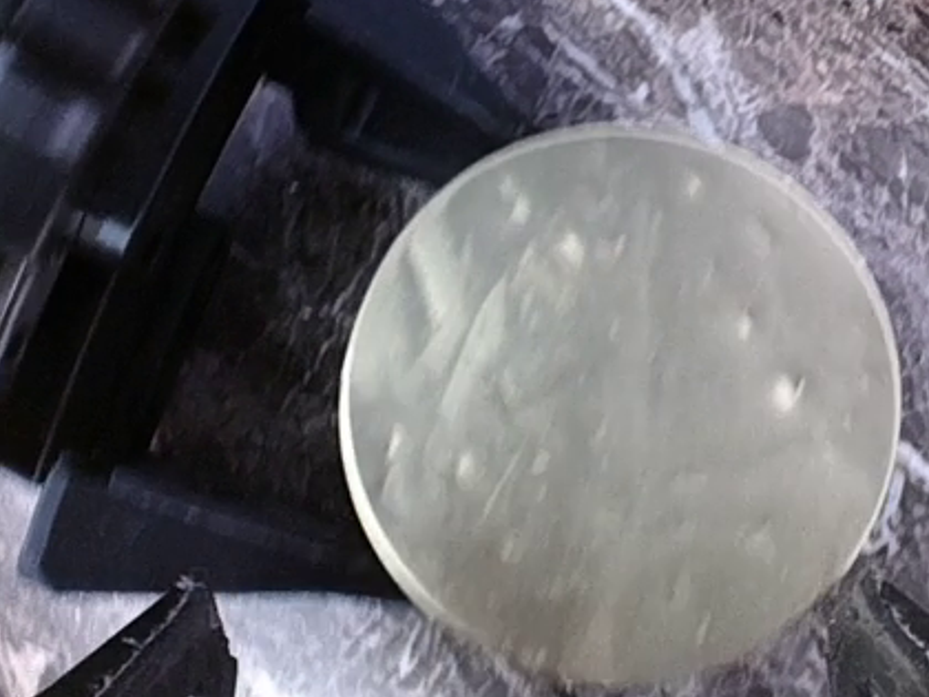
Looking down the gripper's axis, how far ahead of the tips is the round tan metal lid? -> 0.024 m.
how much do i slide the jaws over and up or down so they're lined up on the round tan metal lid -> 0.012 m right, then 0.026 m up.
